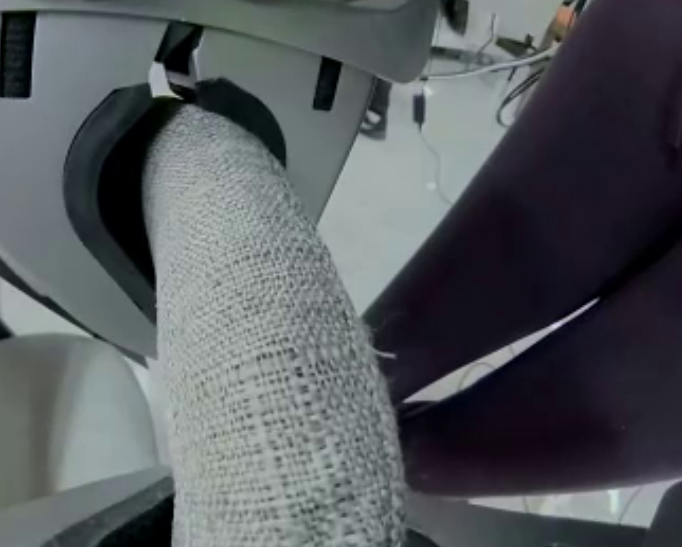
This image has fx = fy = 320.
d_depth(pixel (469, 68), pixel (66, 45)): 81.8 in
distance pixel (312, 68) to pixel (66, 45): 2.9 in
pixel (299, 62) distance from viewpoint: 3.8 in
